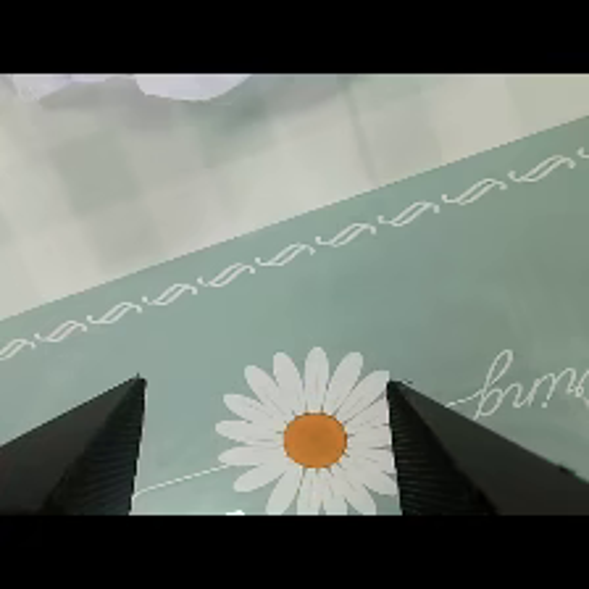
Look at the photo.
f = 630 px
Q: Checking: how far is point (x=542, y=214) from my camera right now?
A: 33.2 centimetres
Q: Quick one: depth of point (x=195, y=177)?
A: 34.1 centimetres
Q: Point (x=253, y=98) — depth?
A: 32.7 centimetres
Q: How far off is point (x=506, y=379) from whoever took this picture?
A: 36.0 centimetres
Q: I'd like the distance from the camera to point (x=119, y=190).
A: 34.6 centimetres
